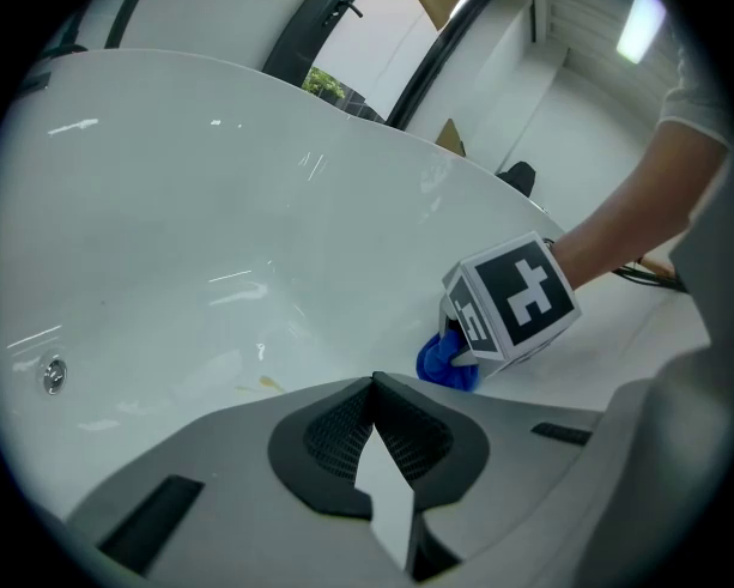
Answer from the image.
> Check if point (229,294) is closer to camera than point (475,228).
no
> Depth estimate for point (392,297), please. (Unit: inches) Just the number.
12.8
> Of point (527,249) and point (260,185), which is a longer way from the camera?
point (260,185)
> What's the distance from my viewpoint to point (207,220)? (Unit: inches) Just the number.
10.5
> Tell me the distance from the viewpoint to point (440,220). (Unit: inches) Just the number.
10.9
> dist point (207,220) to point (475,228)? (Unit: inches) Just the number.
18.9
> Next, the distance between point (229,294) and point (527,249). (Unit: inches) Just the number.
17.7
